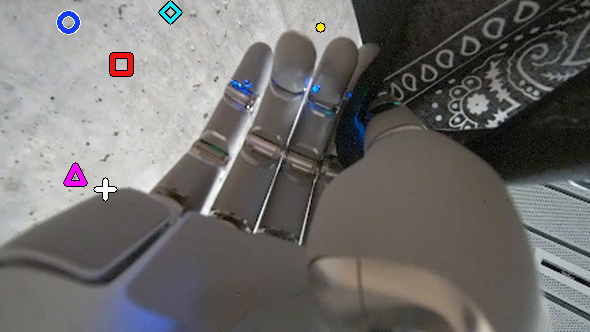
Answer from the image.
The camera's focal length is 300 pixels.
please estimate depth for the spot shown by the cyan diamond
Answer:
Roughly 38.5 cm.
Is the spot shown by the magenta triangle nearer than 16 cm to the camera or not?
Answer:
no
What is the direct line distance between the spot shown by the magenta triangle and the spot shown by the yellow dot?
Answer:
Somewhere around 52.1 cm.
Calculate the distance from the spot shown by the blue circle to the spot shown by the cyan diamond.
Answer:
roughly 11.2 cm
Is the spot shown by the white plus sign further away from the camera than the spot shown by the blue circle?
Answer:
yes
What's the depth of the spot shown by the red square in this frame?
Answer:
Its depth is about 36.2 cm.
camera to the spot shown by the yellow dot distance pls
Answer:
Depth: 66.3 cm.
